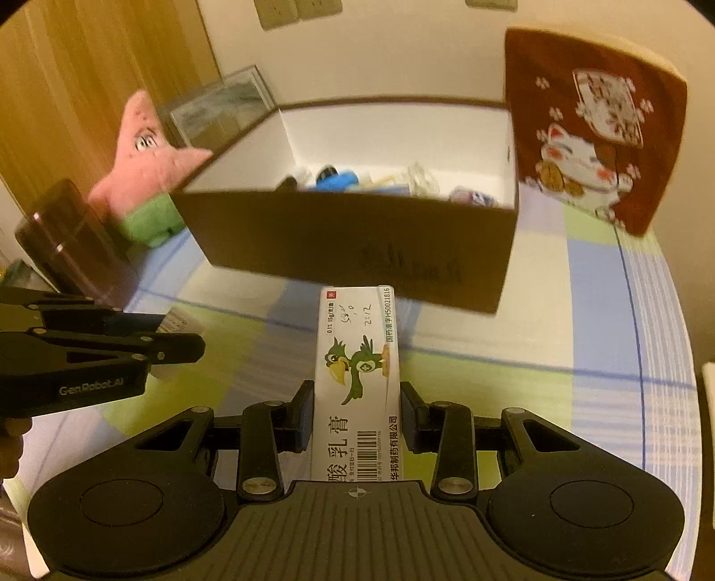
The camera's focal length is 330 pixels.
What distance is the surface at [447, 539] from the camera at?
~4.3 centimetres

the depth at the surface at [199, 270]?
~40.2 centimetres

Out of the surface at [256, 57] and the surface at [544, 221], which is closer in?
the surface at [544, 221]

